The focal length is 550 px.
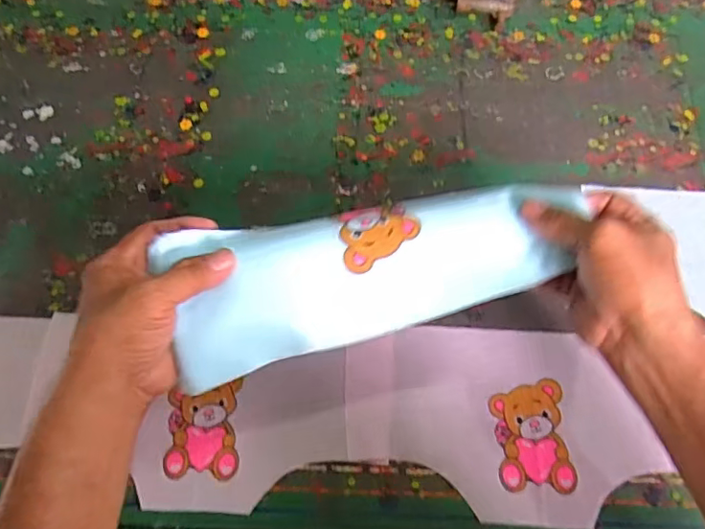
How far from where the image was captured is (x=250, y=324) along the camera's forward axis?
38.4 cm

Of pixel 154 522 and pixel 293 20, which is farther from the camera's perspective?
pixel 293 20

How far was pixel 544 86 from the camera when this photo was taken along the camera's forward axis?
59.6 cm

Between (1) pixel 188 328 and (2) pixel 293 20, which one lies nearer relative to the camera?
(1) pixel 188 328

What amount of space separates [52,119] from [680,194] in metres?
0.650

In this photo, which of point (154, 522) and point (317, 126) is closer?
point (154, 522)

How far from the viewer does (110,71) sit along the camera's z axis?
61.8 centimetres

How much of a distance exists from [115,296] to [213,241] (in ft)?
0.258

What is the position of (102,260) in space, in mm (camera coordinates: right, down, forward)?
(-166, -3, 367)

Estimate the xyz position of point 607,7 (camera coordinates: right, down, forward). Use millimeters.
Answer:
(299, -301, 648)

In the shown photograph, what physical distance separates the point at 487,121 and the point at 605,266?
10.87 inches

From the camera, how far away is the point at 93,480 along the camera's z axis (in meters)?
0.337

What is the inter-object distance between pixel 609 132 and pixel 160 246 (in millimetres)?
458

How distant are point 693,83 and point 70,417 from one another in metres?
0.669

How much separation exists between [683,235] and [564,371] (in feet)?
0.610

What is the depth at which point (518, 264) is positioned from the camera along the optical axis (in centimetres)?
39.6

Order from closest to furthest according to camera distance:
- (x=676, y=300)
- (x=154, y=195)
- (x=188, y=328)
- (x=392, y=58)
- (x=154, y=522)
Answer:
(x=676, y=300)
(x=188, y=328)
(x=154, y=522)
(x=154, y=195)
(x=392, y=58)

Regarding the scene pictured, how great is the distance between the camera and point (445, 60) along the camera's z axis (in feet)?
2.019

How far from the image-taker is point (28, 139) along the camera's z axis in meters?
0.580

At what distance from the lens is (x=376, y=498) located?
43.2cm

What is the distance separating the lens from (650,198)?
0.537 meters

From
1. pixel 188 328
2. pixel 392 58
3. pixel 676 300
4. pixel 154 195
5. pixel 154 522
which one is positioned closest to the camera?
pixel 676 300

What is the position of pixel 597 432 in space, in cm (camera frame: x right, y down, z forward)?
(19.8, 13.6, 44.6)
